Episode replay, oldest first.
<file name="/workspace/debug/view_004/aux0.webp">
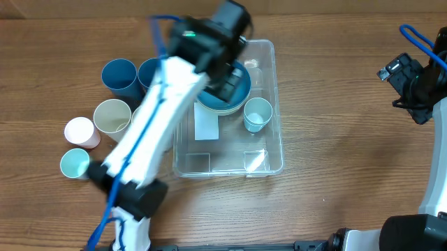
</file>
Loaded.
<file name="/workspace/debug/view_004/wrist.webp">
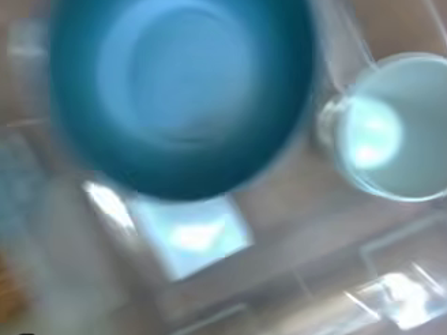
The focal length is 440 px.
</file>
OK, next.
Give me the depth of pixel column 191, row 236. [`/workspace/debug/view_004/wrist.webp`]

approx. 35.8 cm

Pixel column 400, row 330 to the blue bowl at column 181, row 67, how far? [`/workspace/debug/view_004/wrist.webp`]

approx. 27.2 cm

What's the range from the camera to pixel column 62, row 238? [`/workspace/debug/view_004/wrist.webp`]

approx. 36.2 cm

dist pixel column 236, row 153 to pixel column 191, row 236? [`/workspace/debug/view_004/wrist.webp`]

approx. 9.8 cm

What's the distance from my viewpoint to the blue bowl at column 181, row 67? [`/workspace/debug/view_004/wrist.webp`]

approx. 31.5 cm

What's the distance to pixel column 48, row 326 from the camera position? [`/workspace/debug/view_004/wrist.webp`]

approx. 36.8 cm

